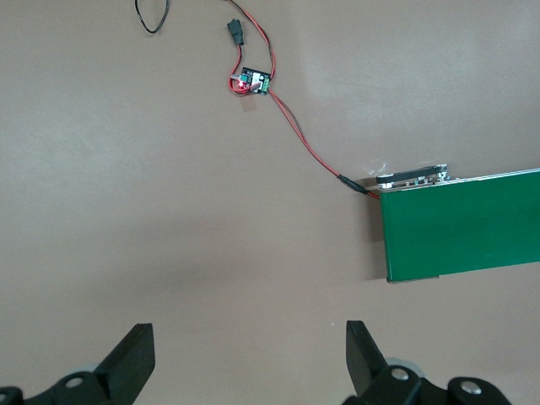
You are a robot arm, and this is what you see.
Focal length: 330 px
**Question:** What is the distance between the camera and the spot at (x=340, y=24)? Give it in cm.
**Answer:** Approx. 53.4 cm

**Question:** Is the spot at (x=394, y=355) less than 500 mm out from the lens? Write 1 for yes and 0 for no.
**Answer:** 0

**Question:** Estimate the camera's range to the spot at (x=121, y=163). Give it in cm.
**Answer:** Approx. 58.1 cm

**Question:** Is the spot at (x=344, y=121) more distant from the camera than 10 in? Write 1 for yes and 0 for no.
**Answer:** 1

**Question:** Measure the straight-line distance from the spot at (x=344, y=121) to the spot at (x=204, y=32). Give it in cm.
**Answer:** Approx. 27.7 cm

